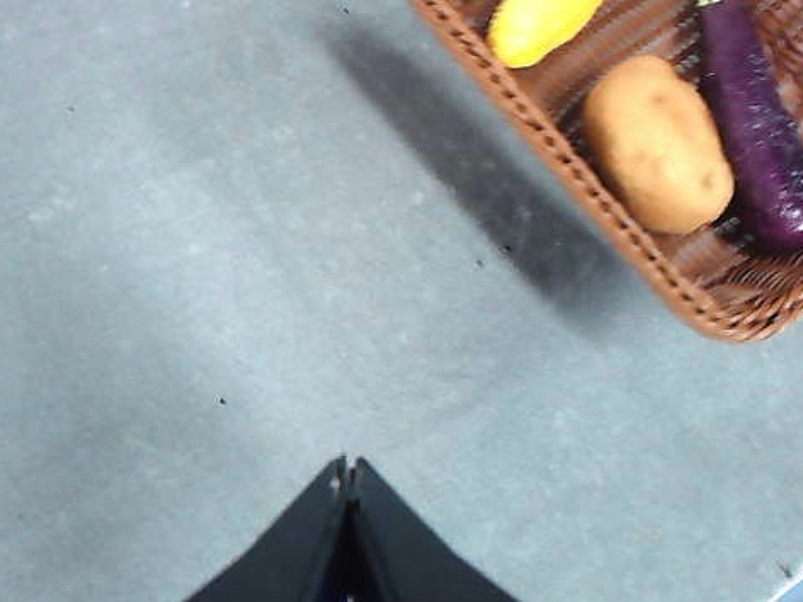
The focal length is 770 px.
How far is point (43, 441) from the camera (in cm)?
41.4
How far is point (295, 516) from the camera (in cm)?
10.6
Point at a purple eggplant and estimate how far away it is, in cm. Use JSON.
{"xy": [780, 203], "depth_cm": 41.5}
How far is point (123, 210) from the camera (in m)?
0.492
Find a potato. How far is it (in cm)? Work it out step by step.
Position in the image: (650, 130)
Endpoints: (617, 65), (698, 226)
Span in pixels = √((698 − 617)² + (226 − 65)²) = 180 px
Physical span ≈ 9.9 cm
Distance from the camera = focal length × physical span ÷ span in pixels = 770 × 9.9 ÷ 180 = 42.4 cm
